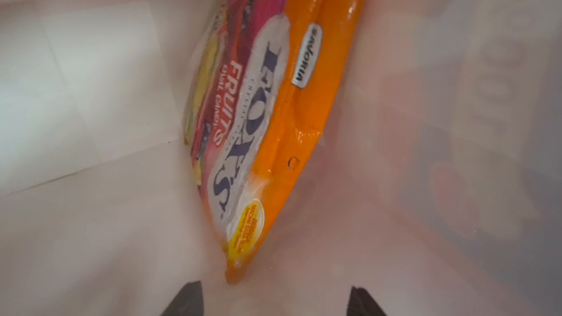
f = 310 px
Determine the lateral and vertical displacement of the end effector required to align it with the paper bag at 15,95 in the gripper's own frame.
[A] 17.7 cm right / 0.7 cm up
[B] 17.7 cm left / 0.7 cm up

[B]

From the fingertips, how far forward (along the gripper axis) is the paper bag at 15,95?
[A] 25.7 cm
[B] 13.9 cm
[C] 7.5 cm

[B]

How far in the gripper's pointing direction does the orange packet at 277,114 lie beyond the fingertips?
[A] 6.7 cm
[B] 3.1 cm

[A]

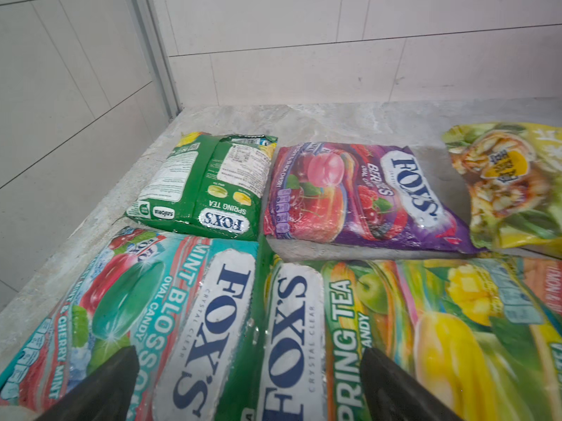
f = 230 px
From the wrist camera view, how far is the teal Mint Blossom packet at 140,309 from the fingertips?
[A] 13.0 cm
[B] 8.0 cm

[B]

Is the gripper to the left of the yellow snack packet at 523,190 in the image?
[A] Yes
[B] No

[A]

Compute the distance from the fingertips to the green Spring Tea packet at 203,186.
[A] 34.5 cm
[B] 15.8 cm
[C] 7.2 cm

[B]

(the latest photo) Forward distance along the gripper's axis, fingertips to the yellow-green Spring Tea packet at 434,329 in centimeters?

1.9 cm.

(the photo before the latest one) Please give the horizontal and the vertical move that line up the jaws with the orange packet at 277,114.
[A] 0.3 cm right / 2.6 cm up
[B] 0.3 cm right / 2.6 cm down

[A]

